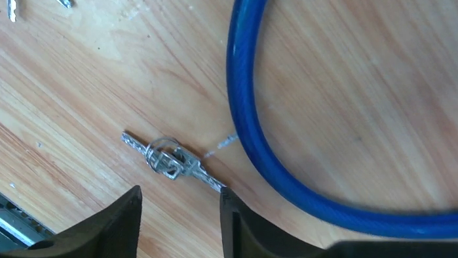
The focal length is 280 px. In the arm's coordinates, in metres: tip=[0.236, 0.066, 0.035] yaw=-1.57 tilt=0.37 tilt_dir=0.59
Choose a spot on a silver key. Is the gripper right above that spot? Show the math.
Silver key: at (175, 163)
Where the gripper would land: (190, 172)
Gap right in the image ≈ -0.008 m
Gap up in the image ≈ 0.006 m
Image right, in the arm's axes = (cos(yaw), sin(yaw)) = (cos(-1.57), sin(-1.57)) = (0.001, -1.000)
Image up, in the arm's axes = (-sin(yaw), cos(yaw)) = (1.000, 0.001)
Move = gap right × image right + gap up × image up = -0.008 × (0.001, -1.000) + 0.006 × (1.000, 0.001) = (0.006, 0.008) m
New position = tip + move = (0.236, 0.066) + (0.006, 0.008) = (0.242, 0.074) m
Length of the move = √(0.006² + 0.008²) = 0.010 m
Lined up (within 0.02 m)? 0.010 < 0.02, so yes
